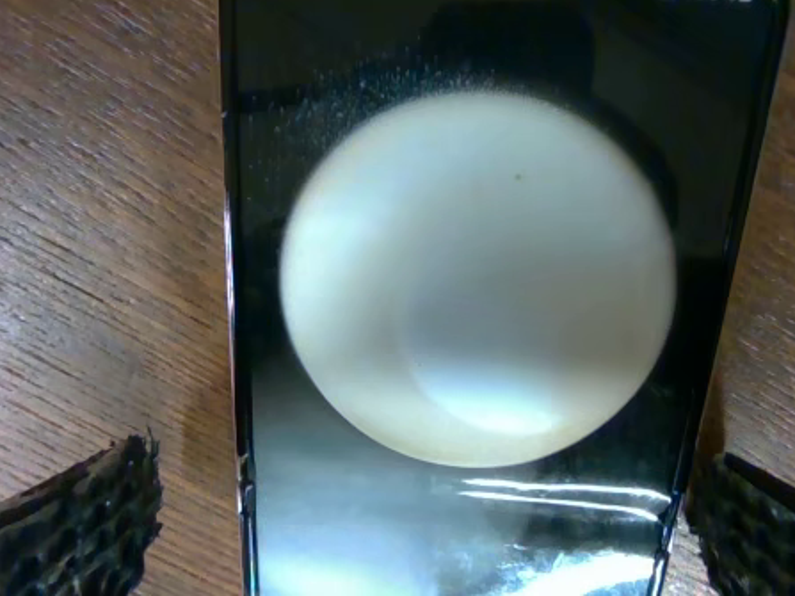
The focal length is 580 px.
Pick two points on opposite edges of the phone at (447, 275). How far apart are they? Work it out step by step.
Real size ≈ 7.8 cm
Edge pixels: (230, 275), (730, 275)
Size in the image = 730 - 230 = 500 px
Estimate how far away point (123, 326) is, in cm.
9.9
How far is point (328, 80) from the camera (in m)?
0.08
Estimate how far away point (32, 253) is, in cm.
9.6
